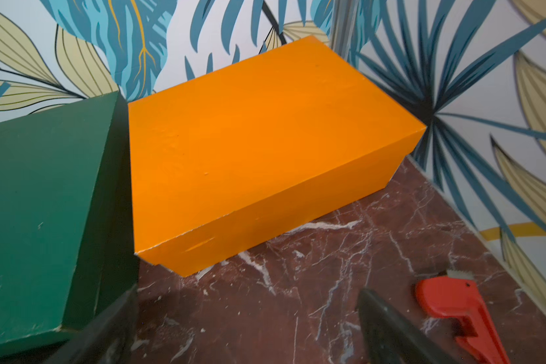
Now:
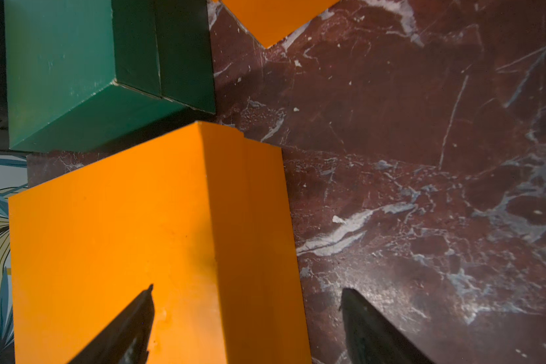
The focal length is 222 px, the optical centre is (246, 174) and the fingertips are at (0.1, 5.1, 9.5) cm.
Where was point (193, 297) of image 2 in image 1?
out of view
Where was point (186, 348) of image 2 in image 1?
out of view
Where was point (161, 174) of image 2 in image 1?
out of view
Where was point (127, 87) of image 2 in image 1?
[66, 330]
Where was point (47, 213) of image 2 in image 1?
out of view
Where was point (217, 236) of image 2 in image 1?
out of view
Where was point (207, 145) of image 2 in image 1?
out of view
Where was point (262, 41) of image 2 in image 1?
[180, 272]
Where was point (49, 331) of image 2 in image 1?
out of view
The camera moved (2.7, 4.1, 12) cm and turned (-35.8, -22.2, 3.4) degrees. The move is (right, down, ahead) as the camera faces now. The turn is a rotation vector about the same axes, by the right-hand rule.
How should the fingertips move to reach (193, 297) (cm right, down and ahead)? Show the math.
In image 1: out of view, so can't triangulate
Estimated depth ≈ 12.6 cm
Right of the camera ≈ -3.0 cm
Down from the camera ≈ 6.5 cm
Offset = (right, down, depth) − fingertips = (-3.0, 6.5, 12.6) − (0.1, 5.1, 9.5) = (-3.1, 1.4, 3.1) cm
Would closing now pinch that exact spot? no
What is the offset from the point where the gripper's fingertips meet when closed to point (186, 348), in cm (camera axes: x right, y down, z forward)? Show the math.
In image 1: out of view, so can't triangulate
Estimated depth ≈ 12.8 cm
Right of the camera ≈ -3.5 cm
Down from the camera ≈ 9.4 cm
Offset = (right, down, depth) − fingertips = (-3.5, 9.4, 12.8) − (0.1, 5.1, 9.5) = (-3.6, 4.3, 3.3) cm
Would closing now pinch that exact spot? no
